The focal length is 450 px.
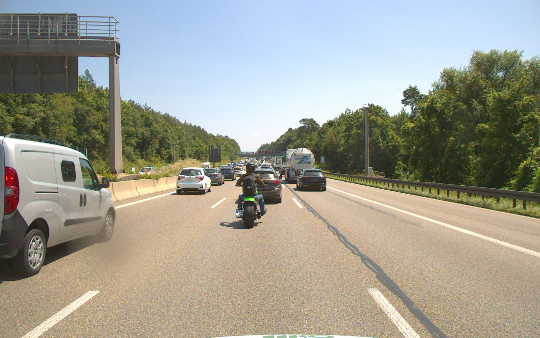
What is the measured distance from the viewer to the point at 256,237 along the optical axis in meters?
9.94

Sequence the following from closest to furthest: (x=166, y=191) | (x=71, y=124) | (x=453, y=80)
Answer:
(x=166, y=191), (x=453, y=80), (x=71, y=124)

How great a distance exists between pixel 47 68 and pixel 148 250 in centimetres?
1948

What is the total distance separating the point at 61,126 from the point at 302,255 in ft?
238

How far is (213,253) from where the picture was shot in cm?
813

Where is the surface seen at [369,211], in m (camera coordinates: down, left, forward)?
(1.56, -3.41, 16.25)

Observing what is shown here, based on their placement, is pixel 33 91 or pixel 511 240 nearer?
pixel 511 240

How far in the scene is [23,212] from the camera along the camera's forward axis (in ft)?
19.6

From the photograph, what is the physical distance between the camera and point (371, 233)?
10.9 metres

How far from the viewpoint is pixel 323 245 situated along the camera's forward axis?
9074 mm

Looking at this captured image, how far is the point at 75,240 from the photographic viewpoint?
311 inches

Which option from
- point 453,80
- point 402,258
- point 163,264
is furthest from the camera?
point 453,80

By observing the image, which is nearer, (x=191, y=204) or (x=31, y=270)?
(x=31, y=270)

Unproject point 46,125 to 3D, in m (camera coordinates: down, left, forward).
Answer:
(-6.14, 36.05, 71.93)

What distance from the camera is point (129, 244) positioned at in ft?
29.7

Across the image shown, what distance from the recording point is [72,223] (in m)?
7.46

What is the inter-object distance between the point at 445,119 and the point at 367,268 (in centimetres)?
4789

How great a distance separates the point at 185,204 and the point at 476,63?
3577 cm

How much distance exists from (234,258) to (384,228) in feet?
17.6

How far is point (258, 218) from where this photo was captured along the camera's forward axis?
39.0 ft

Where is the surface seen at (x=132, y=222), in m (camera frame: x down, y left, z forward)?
(1.49, 3.94, 12.63)

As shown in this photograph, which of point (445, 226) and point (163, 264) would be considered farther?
point (445, 226)

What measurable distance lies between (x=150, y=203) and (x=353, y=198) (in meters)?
10.2
